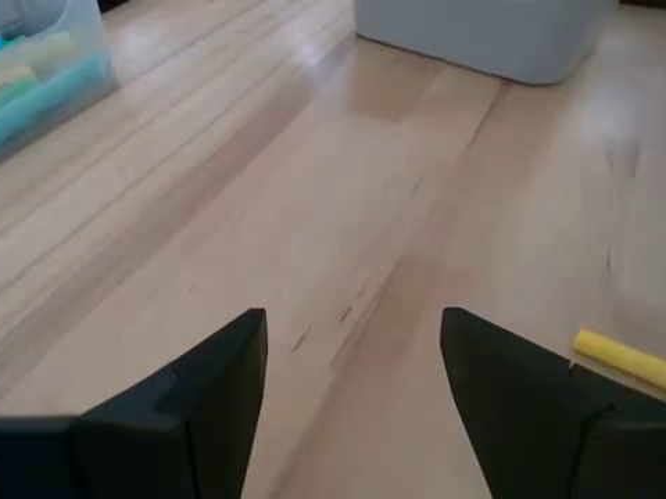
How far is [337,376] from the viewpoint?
181 millimetres

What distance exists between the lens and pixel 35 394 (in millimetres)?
176

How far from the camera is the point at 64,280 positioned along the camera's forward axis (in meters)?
0.215

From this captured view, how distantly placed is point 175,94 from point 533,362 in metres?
0.329

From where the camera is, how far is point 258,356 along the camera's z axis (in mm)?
94

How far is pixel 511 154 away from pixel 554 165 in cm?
2.5

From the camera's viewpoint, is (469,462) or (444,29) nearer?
(469,462)

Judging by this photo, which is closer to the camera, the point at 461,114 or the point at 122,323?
the point at 122,323

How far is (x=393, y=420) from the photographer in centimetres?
16.9

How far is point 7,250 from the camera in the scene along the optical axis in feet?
0.753

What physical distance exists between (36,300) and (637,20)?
50.6 centimetres

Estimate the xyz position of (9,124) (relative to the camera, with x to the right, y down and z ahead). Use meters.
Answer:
(-0.209, -0.081, 0.280)

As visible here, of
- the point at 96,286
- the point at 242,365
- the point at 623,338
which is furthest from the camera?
the point at 96,286

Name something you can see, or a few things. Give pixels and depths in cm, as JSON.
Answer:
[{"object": "yellow marker", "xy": [654, 373], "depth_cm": 17.5}]

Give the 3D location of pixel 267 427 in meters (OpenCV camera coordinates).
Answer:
(-0.025, 0.067, 0.167)

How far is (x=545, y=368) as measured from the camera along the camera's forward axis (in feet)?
0.240

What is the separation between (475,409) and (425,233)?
150 mm

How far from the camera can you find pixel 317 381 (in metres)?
0.179
